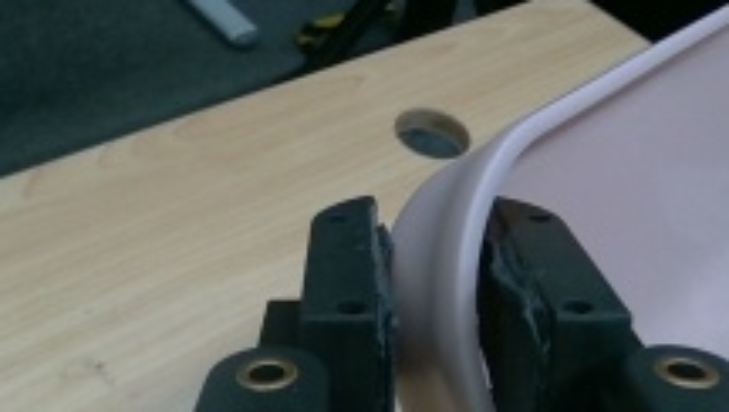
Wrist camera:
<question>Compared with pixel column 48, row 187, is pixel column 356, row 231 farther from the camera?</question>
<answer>no</answer>
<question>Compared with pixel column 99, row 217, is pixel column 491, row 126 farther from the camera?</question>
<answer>yes</answer>
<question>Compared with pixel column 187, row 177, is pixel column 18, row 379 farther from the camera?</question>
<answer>no</answer>
